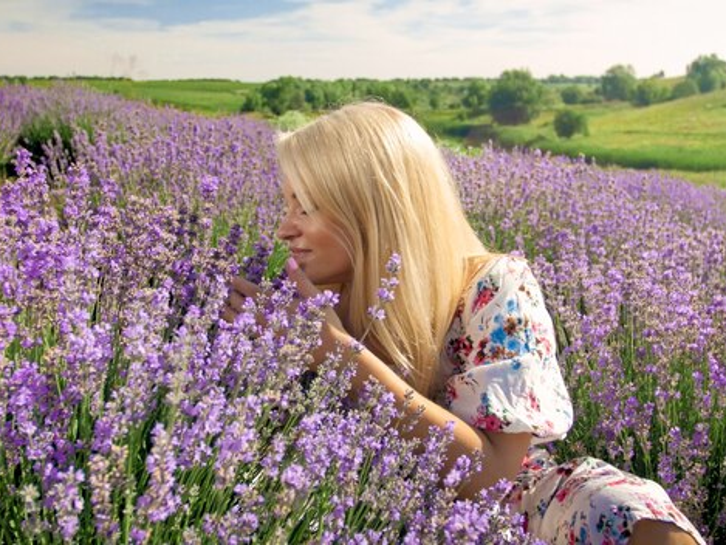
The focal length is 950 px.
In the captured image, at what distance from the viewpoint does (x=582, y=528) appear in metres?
2.02

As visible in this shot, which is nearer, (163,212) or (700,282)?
(163,212)

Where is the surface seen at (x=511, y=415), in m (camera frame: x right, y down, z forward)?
(0.33, 0.31, 2.08)

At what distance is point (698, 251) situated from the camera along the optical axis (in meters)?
4.01

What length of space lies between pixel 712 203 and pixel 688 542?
617cm

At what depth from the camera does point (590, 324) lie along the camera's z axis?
9.53 feet

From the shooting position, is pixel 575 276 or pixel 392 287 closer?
pixel 392 287

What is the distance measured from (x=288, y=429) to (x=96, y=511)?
66 centimetres

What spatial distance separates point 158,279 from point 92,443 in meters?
0.81

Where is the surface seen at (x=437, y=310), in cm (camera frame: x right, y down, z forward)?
(18, 9, 230)

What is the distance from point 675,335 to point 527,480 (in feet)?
2.84

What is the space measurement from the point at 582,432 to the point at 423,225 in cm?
97

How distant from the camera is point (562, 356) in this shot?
9.92ft

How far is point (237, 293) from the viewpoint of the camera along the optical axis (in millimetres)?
2125

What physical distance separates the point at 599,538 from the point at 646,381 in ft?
3.32

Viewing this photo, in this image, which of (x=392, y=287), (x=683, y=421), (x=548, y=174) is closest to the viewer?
(x=392, y=287)

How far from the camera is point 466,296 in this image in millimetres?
2311

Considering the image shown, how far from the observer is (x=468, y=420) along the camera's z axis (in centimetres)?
213

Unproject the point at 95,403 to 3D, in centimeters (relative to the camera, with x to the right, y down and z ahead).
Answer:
(-38, 19, 135)

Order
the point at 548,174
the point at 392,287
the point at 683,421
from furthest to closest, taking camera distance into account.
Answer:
1. the point at 548,174
2. the point at 683,421
3. the point at 392,287

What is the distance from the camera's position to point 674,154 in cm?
1850

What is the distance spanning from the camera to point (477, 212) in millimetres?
4680

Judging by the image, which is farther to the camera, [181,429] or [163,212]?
[163,212]
